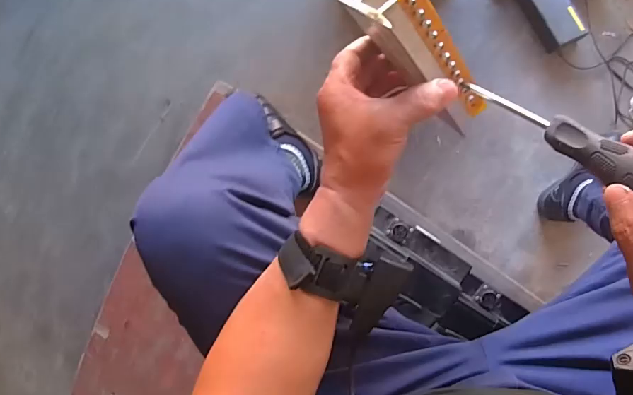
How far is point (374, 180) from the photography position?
323 millimetres

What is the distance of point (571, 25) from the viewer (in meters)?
0.765

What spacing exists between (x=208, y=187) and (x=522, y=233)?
0.755 meters

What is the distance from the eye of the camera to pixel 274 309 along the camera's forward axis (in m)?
0.319

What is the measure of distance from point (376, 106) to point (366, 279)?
0.136m

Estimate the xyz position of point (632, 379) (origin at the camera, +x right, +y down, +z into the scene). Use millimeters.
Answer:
(233, 136, 240)

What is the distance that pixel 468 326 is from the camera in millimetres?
542

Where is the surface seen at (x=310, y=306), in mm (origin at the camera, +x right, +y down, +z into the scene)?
(-6, 80, 317)

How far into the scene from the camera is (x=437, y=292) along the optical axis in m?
0.552

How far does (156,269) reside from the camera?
35.7 cm

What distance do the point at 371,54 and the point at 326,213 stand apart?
0.478ft

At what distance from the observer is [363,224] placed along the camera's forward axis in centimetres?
33.5

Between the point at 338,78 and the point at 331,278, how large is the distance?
6.12 inches

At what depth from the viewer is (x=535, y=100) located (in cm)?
85.3

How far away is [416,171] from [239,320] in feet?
2.159

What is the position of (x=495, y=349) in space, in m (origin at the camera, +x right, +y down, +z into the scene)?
(0.191, 0.165, 0.422)

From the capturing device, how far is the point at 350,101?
32.0 centimetres
